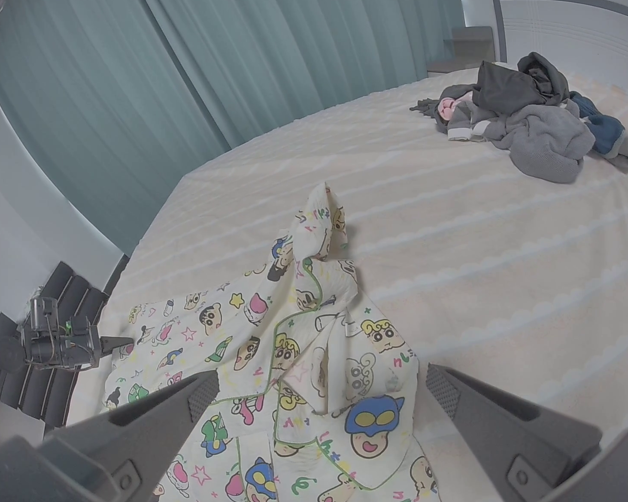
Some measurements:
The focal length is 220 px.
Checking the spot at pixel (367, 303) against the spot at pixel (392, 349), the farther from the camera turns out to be the spot at pixel (367, 303).
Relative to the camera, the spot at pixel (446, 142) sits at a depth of 435mm.
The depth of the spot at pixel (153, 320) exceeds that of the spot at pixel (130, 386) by 89mm.
